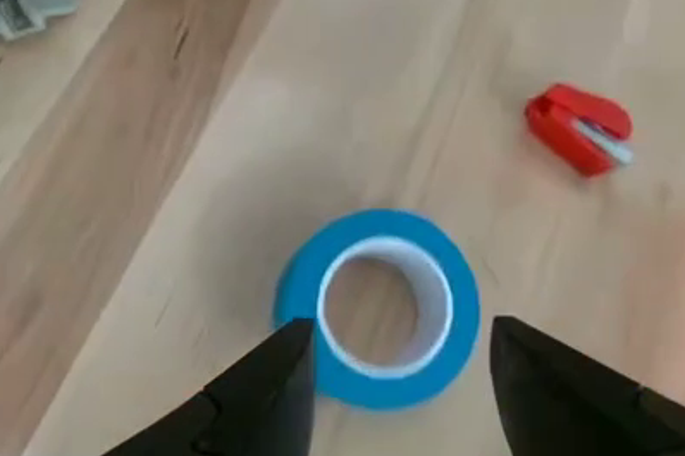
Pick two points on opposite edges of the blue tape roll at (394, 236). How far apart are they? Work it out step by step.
Real size ≈ 5.9 cm
Edge pixels: (327, 227), (437, 392)
Apparent size = sqrt((437 - 327)^2 + (392 - 227)^2) = 198 px
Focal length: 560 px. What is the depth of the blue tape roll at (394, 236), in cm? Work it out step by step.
Distance from the camera = focal length * real size / apparent size = 560 * 5.9 / 198 = 16.7 cm
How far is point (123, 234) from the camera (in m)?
0.17
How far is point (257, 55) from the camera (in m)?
0.20
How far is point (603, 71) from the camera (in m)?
0.24
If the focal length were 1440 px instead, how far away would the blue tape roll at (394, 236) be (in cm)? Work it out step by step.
Distance from the camera = focal length * real size / apparent size = 1440 * 5.9 / 198 = 42.9 cm
